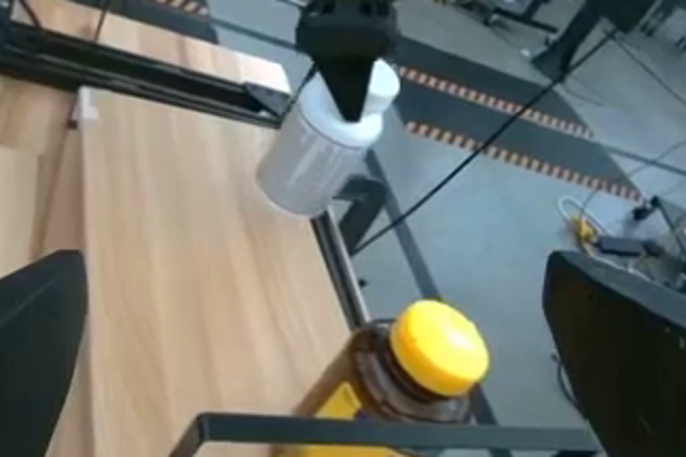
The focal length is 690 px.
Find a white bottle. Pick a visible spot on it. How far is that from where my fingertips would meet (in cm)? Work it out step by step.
Where the fingertips would meet: at (326, 276), depth ≈ 10.9 cm
White bottle: at (312, 149), depth ≈ 50.8 cm
Forward = object depth - fingertip depth = 50.8 - 10.9 = 39.9 cm
Right of the fingertips ≈ 2.8 cm
Down from the fingertips ≈ -2.6 cm
Total distance = sqrt(forward^2 + right^2 + down^2) = sqrt(39.9^2 + 2.8^2 + (-2.6)^2) = 40.1 cm
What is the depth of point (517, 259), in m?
2.470
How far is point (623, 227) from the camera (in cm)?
305.2
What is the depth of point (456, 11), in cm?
448.9
